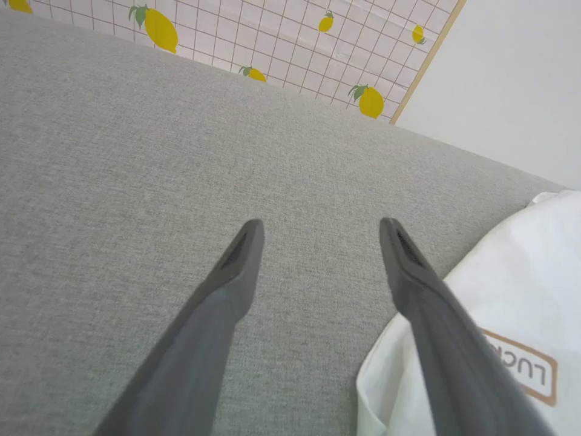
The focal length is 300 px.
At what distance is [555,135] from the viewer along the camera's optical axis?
1.08 metres

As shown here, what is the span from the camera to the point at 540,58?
0.88 m

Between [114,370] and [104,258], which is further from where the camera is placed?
[104,258]

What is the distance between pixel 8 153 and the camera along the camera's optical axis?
164mm

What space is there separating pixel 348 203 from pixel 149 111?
0.16 metres

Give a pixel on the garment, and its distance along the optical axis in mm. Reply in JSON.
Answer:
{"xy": [577, 273], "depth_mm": 208}

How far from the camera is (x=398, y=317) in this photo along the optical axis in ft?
0.52

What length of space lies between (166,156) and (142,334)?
0.11 meters

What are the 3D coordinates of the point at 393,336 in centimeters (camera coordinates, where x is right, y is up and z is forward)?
(5.4, -6.2, 15.2)

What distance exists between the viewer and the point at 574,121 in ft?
3.39

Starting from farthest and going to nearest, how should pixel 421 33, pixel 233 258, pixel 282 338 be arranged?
1. pixel 421 33
2. pixel 282 338
3. pixel 233 258

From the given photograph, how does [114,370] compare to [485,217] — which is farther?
[485,217]

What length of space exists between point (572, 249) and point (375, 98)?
722 mm

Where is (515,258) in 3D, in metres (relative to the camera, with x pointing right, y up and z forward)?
(0.160, -0.029, 0.198)

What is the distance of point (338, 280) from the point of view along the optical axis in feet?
0.55

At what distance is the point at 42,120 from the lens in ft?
0.61

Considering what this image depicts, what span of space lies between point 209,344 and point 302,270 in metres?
0.10

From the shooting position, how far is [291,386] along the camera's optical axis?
0.13 m

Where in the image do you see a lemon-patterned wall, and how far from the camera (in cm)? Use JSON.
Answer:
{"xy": [287, 36], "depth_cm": 73.7}
